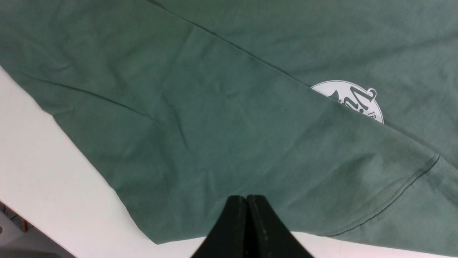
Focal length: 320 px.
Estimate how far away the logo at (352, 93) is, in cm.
29.2
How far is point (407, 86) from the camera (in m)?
0.29
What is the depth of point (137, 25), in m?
0.34
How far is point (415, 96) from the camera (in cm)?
29.1
